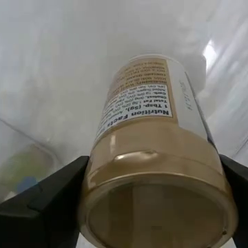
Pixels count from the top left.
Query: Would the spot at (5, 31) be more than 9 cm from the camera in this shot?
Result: Yes
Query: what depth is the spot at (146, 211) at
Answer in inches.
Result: About 3.4 in
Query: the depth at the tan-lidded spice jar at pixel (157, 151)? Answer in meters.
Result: About 0.075 m
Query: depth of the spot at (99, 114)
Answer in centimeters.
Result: About 23.5 cm
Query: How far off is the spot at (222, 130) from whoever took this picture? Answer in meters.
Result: About 0.227 m
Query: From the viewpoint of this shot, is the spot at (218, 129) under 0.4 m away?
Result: Yes
